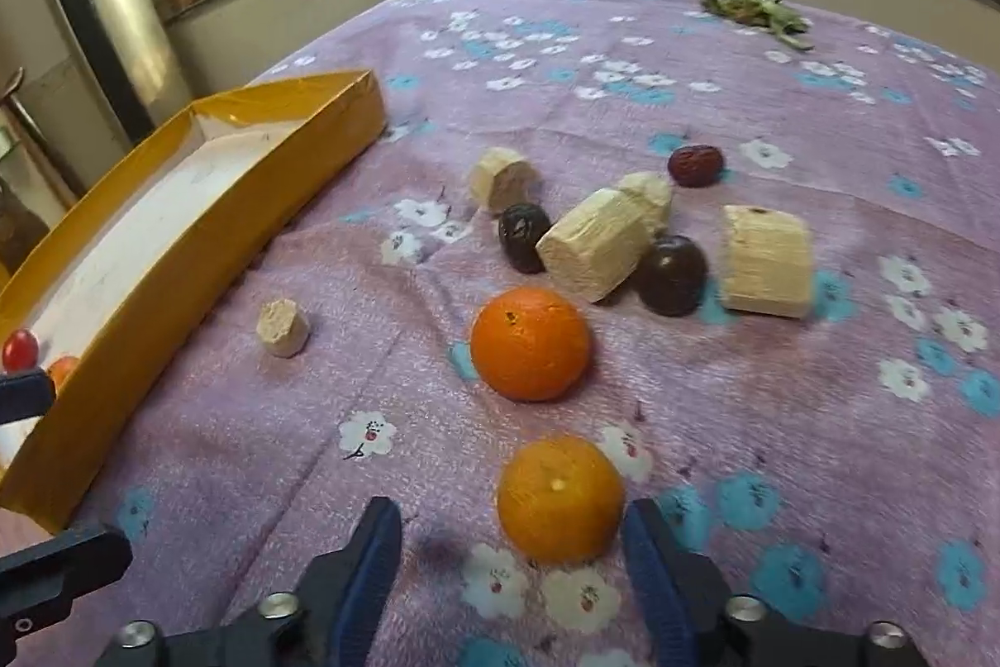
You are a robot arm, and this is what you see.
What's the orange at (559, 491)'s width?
About 3.1 cm, judging by the image.

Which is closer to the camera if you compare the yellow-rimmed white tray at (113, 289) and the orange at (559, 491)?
I'd say the orange.

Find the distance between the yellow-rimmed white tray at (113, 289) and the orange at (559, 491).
Roughly 31.2 cm.

